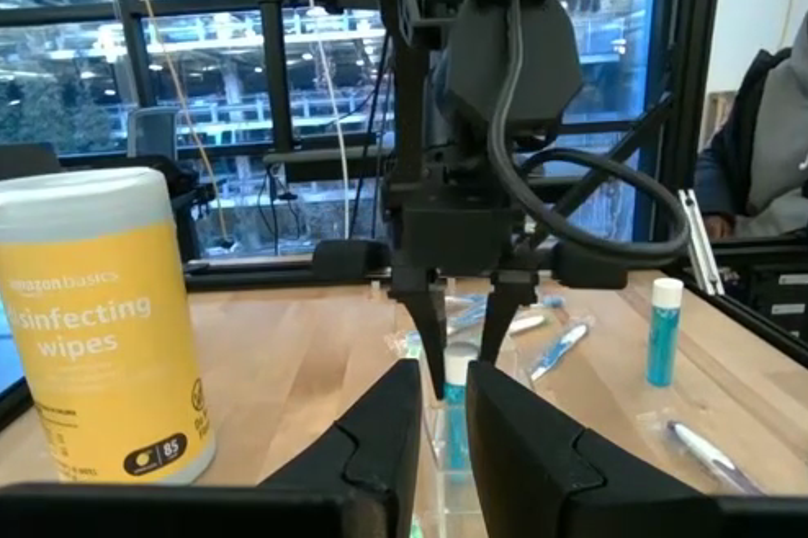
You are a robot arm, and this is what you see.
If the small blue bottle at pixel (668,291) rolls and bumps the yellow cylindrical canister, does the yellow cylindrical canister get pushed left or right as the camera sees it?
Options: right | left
left
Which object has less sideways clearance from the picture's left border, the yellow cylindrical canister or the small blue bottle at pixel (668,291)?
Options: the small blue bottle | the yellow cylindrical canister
the yellow cylindrical canister
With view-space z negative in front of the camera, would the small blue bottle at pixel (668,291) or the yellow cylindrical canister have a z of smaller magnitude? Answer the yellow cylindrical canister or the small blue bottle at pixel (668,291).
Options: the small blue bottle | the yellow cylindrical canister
the yellow cylindrical canister
